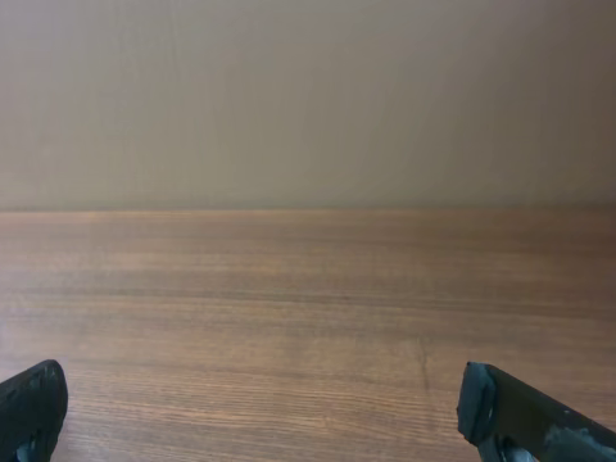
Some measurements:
The estimated depth of the spot at pixel (10, 51) from the camera is 55.5 centimetres.
The estimated depth of the spot at pixel (614, 395) from the camera is 32.1 centimetres.
The estimated depth of the spot at pixel (354, 250) from the camera is 51.7 centimetres.
The estimated depth of the spot at pixel (465, 238) from the camera is 54.2 centimetres.
The estimated depth of the spot at pixel (321, 324) from the camera is 39.4 centimetres.
The estimated depth of the spot at pixel (487, 330) from the camera is 38.4 centimetres.
The distance separating the spot at pixel (354, 250) and the spot at pixel (465, 238) is roughly 14.3 centimetres.
